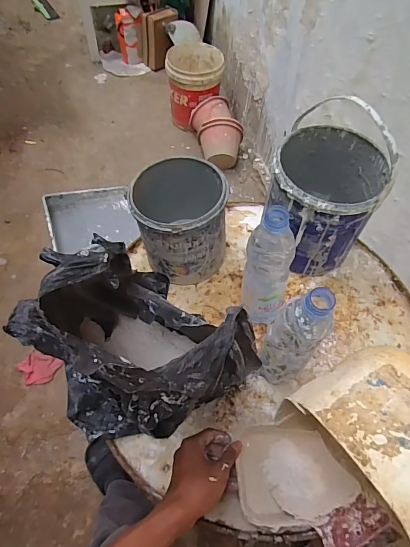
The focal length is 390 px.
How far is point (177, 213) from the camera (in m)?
0.586
